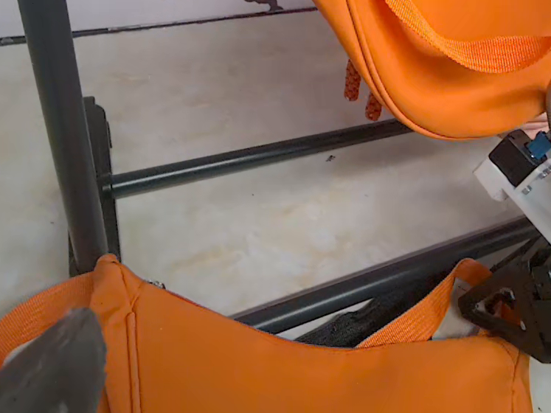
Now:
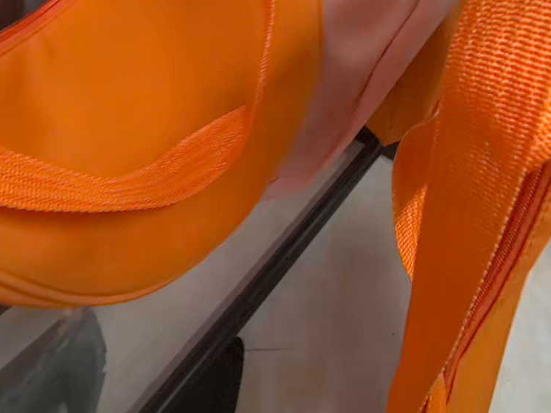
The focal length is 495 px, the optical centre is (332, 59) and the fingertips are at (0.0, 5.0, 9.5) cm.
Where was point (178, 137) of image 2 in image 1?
[493, 34]
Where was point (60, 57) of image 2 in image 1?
out of view
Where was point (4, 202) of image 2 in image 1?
[390, 6]
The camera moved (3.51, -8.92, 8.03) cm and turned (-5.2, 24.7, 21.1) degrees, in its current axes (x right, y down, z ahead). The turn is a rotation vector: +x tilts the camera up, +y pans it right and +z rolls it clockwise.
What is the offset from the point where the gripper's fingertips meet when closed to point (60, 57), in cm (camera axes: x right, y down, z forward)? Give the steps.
Match in image 1: out of view, so can't triangulate
Estimated depth ≈ 24.8 cm
Right of the camera = (x - centre x) * depth / focal length = (60 - 332) * 24.8 / 495 = -13.6 cm
Down from the camera = (y - centre y) * depth / focal length = (57 - 59) * 24.8 / 495 = -0.1 cm
Offset = (right, down, depth) - fingertips = (-13.6, -0.1, 24.8) - (0.0, 5.0, 9.5) = (-13.6, -5.1, 15.3) cm
Between the fingers? no
